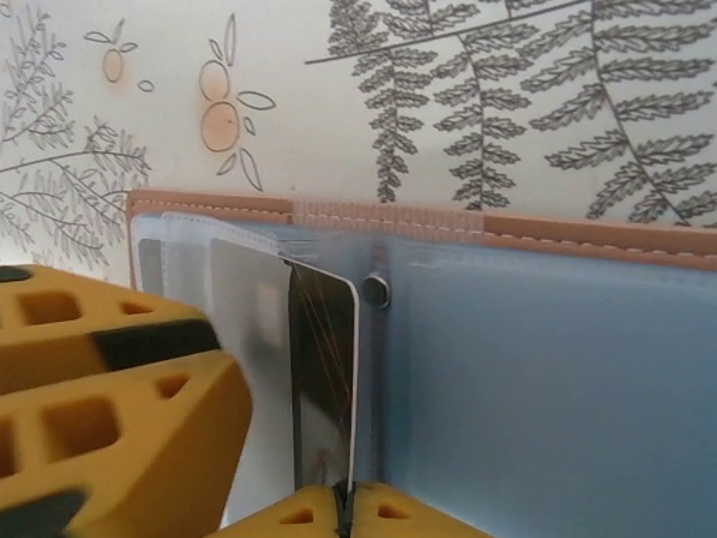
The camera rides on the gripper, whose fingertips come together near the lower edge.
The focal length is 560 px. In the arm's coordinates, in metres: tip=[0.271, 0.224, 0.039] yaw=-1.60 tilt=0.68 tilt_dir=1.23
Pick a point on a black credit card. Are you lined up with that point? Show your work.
Black credit card: at (321, 379)
Spot straight below the gripper: (422, 456)
Gap right in the picture ≈ -0.016 m
Gap up in the picture ≈ 0.017 m
Picture right, in the arm's axes = (cos(yaw), sin(yaw)) = (cos(-1.60), sin(-1.60)) = (-0.029, -1.000)
Picture up, in the arm's axes = (-sin(yaw), cos(yaw)) = (1.000, -0.029)
Move = gap right * picture right + gap up * picture up = -0.016 * (-0.029, -1.000) + 0.017 * (1.000, -0.029) = (0.017, 0.016) m
New position = tip + move = (0.271, 0.224) + (0.017, 0.016) = (0.288, 0.240) m
Distance to move = sqrt(0.017^2 + 0.016^2) = 0.023 m
Lined up (within 0.02 m)? 0.023 >= 0.02, so no
